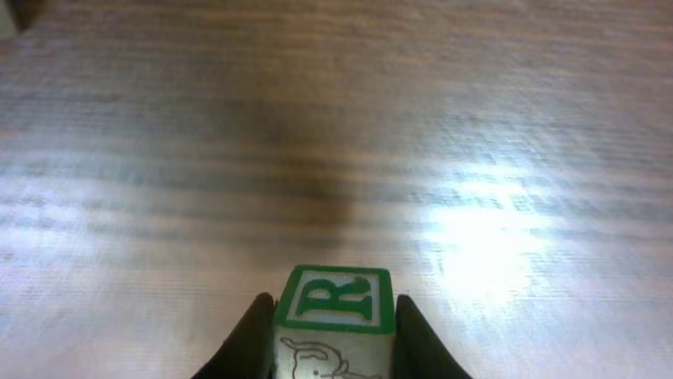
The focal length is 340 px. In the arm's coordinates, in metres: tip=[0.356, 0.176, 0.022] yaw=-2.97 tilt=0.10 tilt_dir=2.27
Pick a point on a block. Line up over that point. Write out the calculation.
Block: pixel (335, 300)
Where the gripper would land: (329, 245)
Error right in the picture ≈ 0.000 m
Error up in the picture ≈ 0.012 m (as if seen from straight overhead; perspective puts the point's pixel below the landing spot)
Picture right, in the arm's axes = (cos(yaw), sin(yaw)) = (cos(-2.97), sin(-2.97)) = (-0.985, -0.171)
Picture up, in the arm's axes = (-sin(yaw), cos(yaw)) = (0.171, -0.985)
Move = error right · picture right + error up · picture up = 0.000 · (-0.985, -0.171) + 0.012 · (0.171, -0.985) = (0.002, -0.012) m
Target = tip + move = (0.356, 0.176) + (0.002, -0.012) = (0.358, 0.164) m
Distance to move = √(0.002² + (-0.012)²) = 0.012 m
Lined up to begin with (within 0.02 m)? 0.012 < 0.02, so yes
